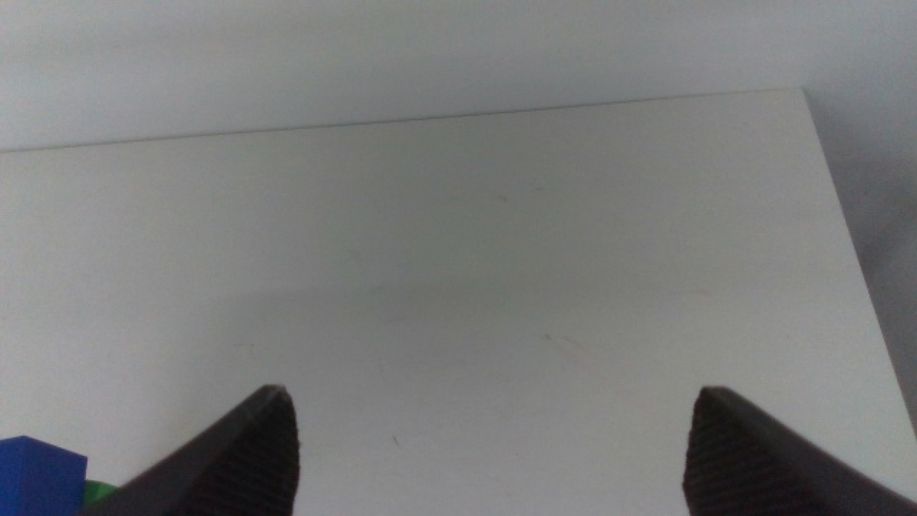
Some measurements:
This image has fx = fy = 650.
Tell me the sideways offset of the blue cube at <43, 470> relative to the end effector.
left 8.9 in
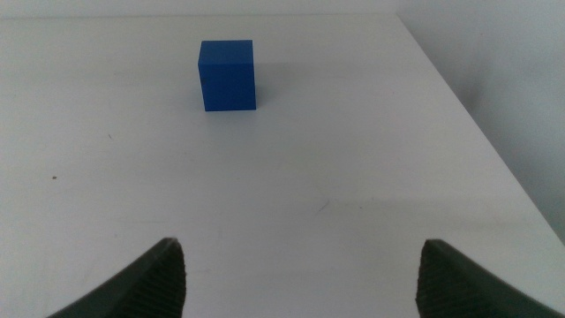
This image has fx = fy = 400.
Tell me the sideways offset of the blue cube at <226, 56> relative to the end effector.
left 2.3 in
